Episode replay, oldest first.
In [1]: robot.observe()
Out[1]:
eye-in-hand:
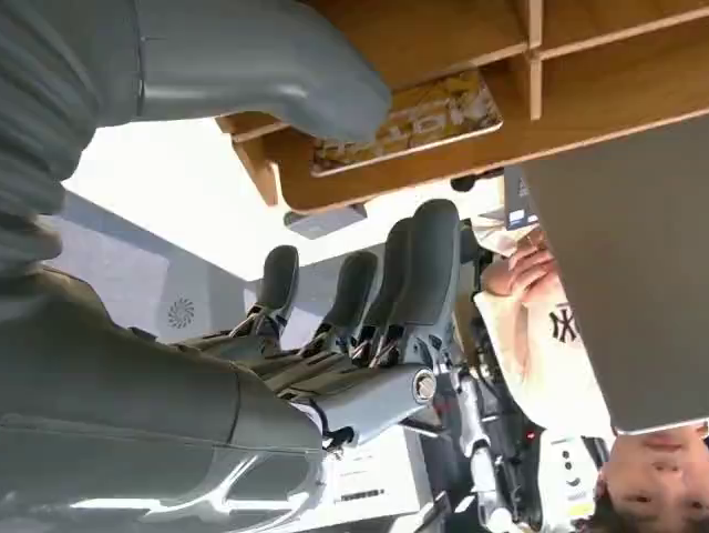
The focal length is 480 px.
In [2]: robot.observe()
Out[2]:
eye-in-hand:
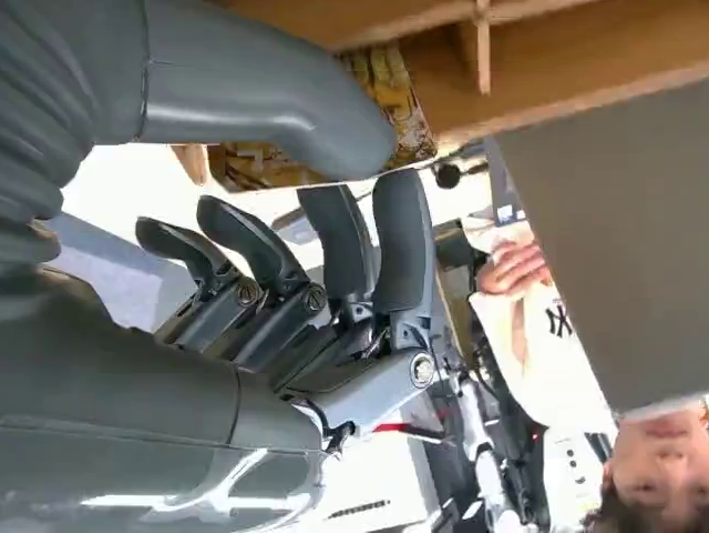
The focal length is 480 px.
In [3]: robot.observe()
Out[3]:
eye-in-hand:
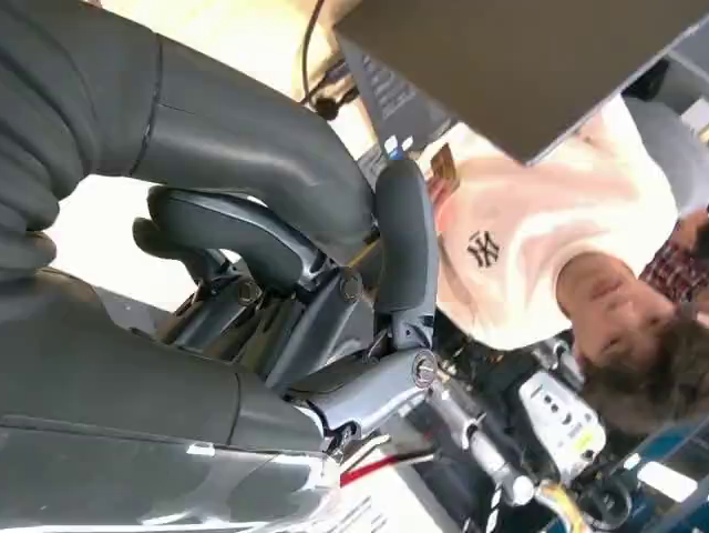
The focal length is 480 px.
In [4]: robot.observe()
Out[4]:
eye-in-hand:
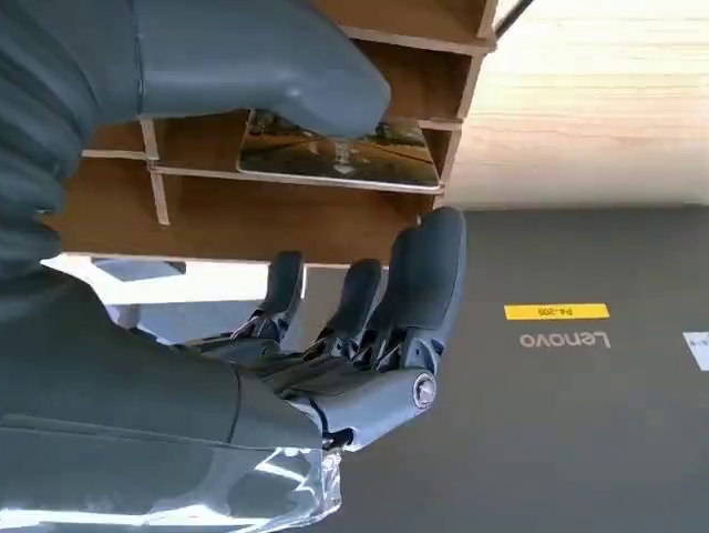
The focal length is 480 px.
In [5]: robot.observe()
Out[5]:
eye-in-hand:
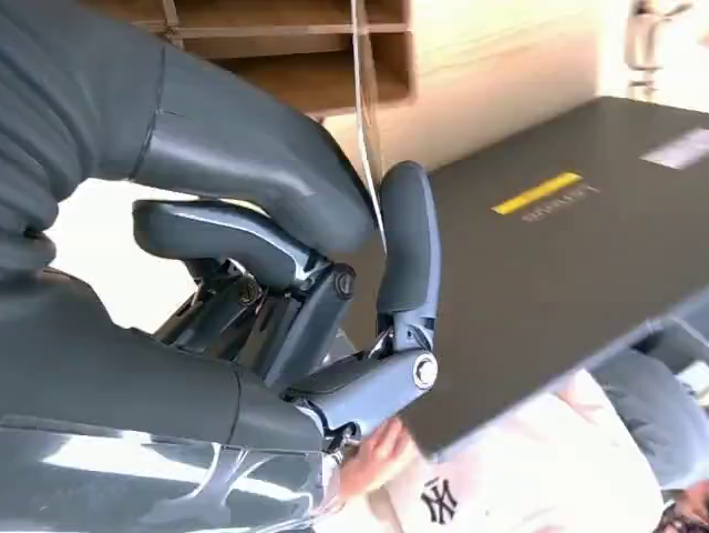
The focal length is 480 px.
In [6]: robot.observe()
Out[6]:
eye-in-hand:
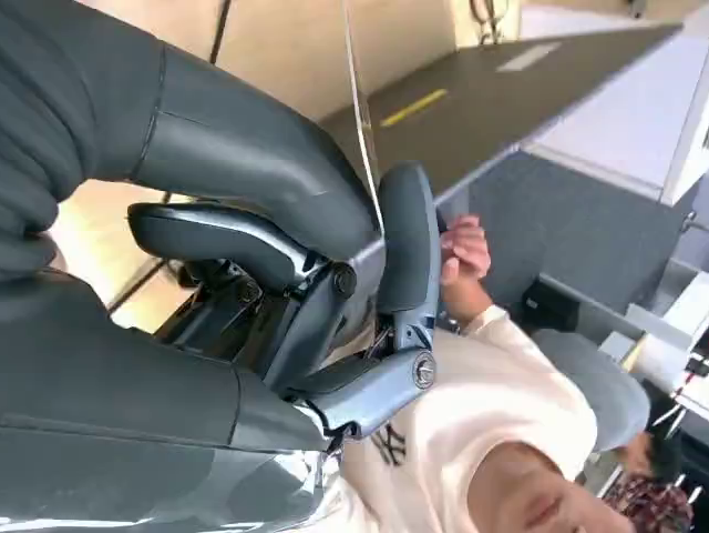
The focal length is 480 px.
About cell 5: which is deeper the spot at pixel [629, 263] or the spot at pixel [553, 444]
the spot at pixel [553, 444]
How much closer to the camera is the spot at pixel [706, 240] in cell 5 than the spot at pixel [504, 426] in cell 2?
165.3 cm
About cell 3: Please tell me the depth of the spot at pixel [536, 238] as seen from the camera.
84.7 cm
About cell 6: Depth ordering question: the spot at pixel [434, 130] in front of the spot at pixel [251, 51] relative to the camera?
yes
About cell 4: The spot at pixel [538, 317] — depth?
33.3 cm
